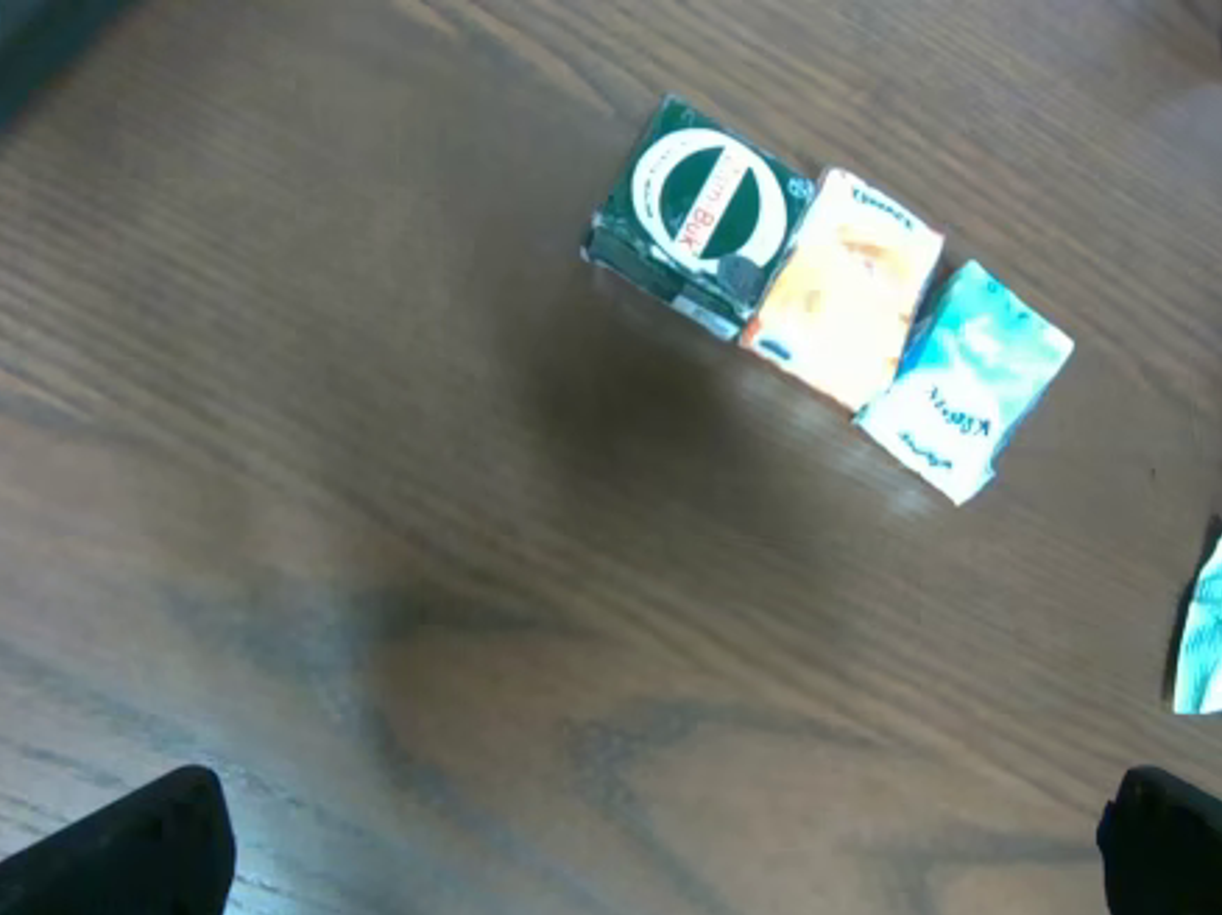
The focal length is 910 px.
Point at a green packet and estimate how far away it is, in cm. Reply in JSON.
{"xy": [698, 213], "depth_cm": 30.6}
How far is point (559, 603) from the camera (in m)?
0.286
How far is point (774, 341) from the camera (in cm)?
31.0
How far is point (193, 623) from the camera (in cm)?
25.4
